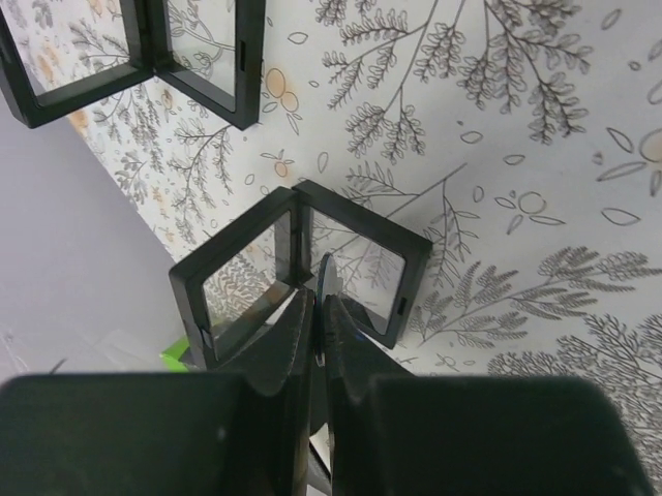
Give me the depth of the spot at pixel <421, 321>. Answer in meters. 0.197 m.
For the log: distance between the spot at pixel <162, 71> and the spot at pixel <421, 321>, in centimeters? 18.1 cm.
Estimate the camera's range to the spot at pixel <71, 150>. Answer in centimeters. 38.5 cm.
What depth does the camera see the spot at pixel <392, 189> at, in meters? 0.165 m.
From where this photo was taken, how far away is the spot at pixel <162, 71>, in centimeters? 20.5 cm.
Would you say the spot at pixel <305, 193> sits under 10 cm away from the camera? No.
